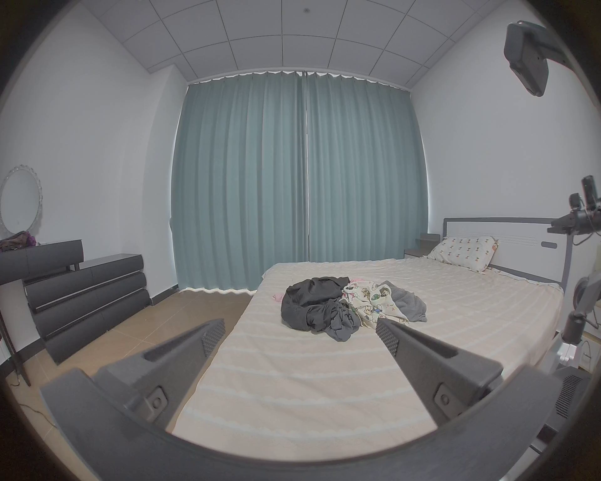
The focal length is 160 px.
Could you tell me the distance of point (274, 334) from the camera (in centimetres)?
49.5

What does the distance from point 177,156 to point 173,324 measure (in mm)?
1903

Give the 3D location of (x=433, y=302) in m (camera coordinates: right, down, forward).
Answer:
(0.624, 0.293, 0.594)

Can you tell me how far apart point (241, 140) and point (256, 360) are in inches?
80.38

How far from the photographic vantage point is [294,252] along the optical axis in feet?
5.932

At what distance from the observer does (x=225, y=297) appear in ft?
5.600

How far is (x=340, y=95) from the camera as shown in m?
1.634

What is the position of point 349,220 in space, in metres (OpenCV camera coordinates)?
(0.577, -0.227, 1.818)

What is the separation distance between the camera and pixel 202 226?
5.717 ft

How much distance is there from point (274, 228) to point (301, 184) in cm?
56.8

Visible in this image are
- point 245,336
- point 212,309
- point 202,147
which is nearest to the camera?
point 245,336

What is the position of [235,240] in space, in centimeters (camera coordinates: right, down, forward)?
(-73.0, 0.8, 178.7)

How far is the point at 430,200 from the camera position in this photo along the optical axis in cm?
177.3

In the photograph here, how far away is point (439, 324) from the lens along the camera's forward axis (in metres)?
0.439

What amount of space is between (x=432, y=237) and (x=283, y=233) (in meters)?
1.865

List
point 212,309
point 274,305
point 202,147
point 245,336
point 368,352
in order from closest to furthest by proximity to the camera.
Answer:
point 368,352 → point 245,336 → point 274,305 → point 212,309 → point 202,147

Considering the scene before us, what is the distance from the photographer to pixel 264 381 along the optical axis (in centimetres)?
30.0

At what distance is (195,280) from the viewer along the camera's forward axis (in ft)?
5.938

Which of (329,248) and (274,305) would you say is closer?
(274,305)

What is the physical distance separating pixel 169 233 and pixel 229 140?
1.334 meters

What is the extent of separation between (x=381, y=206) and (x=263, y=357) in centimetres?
194.7

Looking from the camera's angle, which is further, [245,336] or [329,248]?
[329,248]
